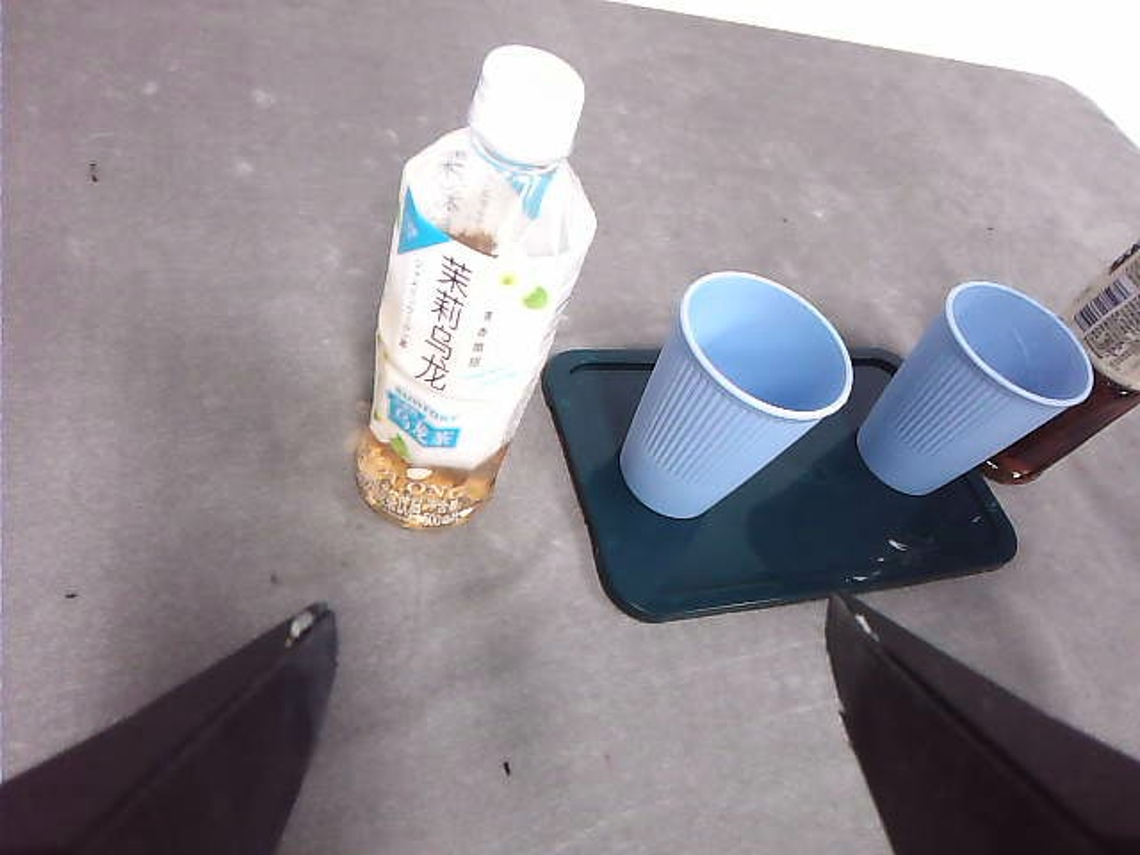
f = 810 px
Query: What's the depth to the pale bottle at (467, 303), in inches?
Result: Roughly 10.0 inches from the viewpoint.
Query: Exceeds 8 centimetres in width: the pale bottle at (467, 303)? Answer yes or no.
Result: No
